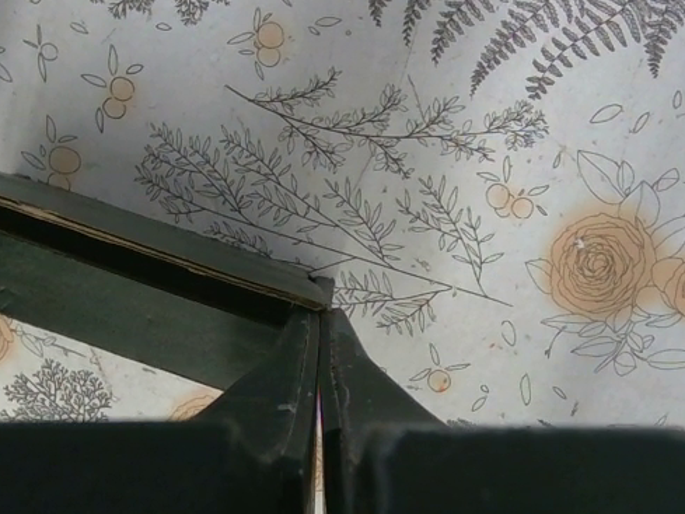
Seen from the camera, the point at (296, 307) lies at a depth of 15cm.
From the viewpoint of this photo, the point at (516, 419) is 25cm away.
The point at (11, 34) is at a depth of 23cm.
